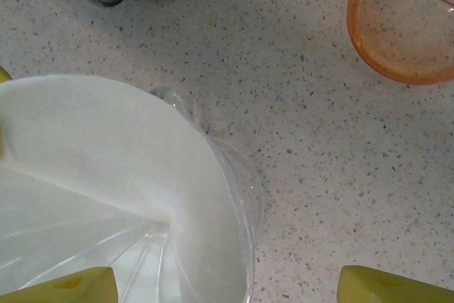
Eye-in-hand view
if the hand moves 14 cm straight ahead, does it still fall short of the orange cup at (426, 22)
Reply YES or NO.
YES.
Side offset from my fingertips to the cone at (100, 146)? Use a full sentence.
Compared with the fingertips, the cone at (100, 146) sits off to the side by 4.3 cm to the left.
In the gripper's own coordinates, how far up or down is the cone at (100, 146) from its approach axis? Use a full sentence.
The up/down offset of the cone at (100, 146) from the tool axis, in the tool frame, is 2.5 cm up.
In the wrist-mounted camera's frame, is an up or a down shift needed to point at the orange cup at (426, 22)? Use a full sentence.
The gripper, to aim squarely at the orange cup at (426, 22), must move in the image up.
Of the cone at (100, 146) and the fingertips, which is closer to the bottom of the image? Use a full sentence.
The fingertips are closer to the bottom edge than the cone at (100, 146).
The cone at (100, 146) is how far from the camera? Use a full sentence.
The cone at (100, 146) is at a depth of 11.5 cm.
